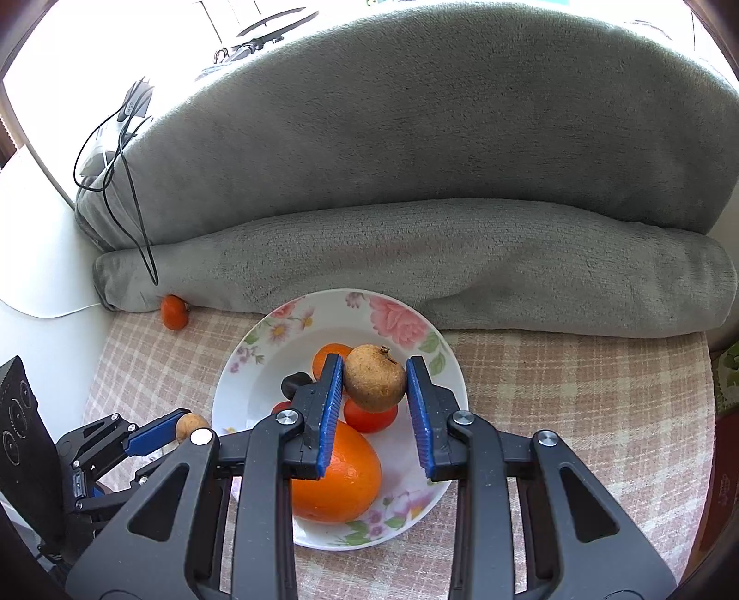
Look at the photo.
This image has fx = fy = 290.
Which way, closer to the camera or farther from it, must the round brown rough-skinned fruit at x=373, y=378 be carried to arrive at the fruit plate at x=281, y=346? -> farther
Estimate the width of the round brown rough-skinned fruit at x=373, y=378: is it above 1 centimetre? Yes or no? -> yes
For the fruit plate at x=281, y=346 to reach the tangerine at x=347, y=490, which depth direction relative to the camera is needed: farther or closer? -> closer
If the robot picked up the round brown rough-skinned fruit at x=373, y=378 and carried it over to the tangerine, would it move up or down in the image? -> down
Which way in the image, up or down, should the robot move the fruit plate at x=281, y=346 to put it at the tangerine? -> down
